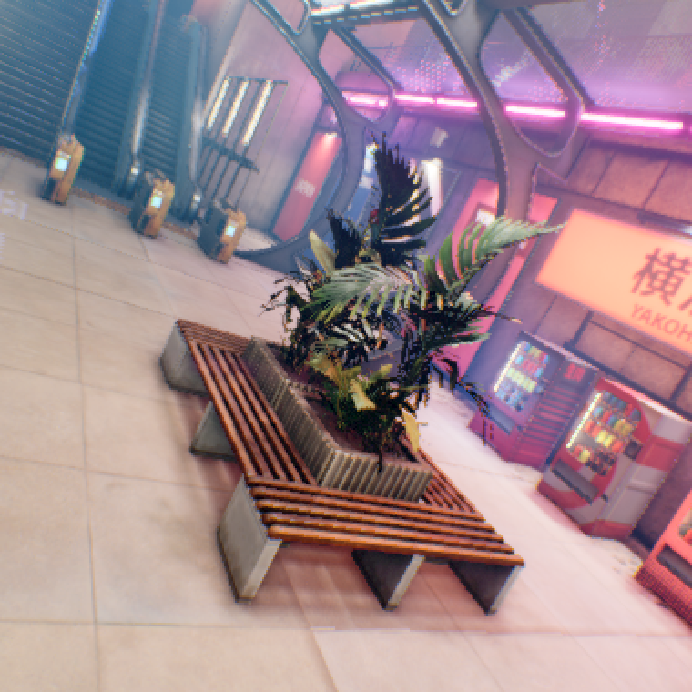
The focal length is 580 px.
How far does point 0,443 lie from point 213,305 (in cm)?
648

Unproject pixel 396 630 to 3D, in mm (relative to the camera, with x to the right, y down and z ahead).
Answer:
(381, 2212, 4698)

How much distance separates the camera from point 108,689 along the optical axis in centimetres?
315

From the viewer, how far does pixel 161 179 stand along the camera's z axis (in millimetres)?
13799

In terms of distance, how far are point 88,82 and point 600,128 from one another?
15450 millimetres

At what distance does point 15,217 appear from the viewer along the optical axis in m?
10.2

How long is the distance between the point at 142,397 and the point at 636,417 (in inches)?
268

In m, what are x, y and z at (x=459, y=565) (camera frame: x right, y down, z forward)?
(1.11, 2.14, 5.89)

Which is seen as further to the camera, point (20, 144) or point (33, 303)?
point (20, 144)

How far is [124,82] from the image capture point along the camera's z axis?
2083 centimetres

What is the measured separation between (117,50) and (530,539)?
22.4 meters

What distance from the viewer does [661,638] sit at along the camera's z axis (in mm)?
6717

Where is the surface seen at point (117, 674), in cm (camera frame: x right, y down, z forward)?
(-126, 179, 325)

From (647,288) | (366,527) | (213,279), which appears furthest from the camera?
(213,279)

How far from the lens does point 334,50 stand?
73.6ft

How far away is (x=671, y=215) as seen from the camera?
9.83m

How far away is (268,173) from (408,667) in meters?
21.6

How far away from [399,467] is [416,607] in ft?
3.80

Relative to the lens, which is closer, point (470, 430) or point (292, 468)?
point (292, 468)

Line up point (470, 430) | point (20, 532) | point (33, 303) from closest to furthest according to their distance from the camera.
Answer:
1. point (20, 532)
2. point (33, 303)
3. point (470, 430)

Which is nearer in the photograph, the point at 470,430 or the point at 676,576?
the point at 676,576

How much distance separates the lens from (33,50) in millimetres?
18342

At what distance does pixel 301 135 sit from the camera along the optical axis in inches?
918
